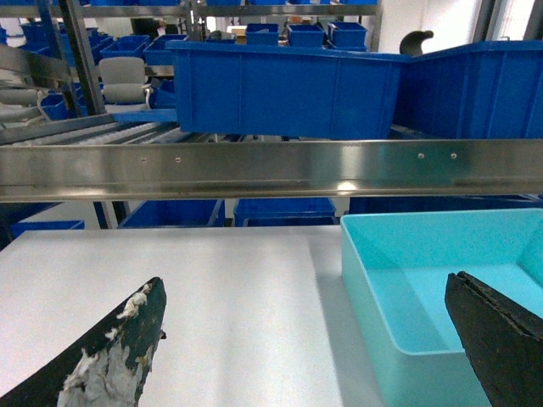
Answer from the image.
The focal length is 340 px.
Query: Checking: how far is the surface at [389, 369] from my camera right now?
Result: 32.2 cm
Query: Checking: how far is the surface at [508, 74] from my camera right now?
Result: 53.8 cm
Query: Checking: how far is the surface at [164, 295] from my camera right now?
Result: 9.9 cm
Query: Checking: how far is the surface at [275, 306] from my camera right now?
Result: 47.6 cm
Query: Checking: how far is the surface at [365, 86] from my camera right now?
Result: 66.3 cm
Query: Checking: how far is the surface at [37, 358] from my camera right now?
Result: 41.1 cm
